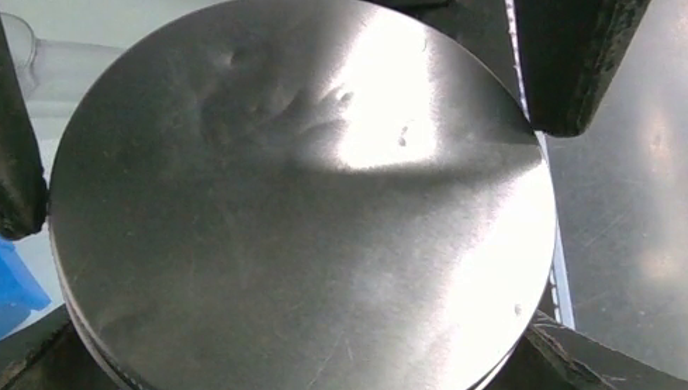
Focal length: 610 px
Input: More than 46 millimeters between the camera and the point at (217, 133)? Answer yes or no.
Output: yes
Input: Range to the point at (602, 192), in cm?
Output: I'd say 37.0 centimeters.
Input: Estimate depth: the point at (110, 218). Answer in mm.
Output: 91 millimeters, roughly.
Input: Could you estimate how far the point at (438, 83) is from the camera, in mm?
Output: Roughly 109 millimeters from the viewpoint.
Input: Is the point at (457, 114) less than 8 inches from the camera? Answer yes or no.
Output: yes
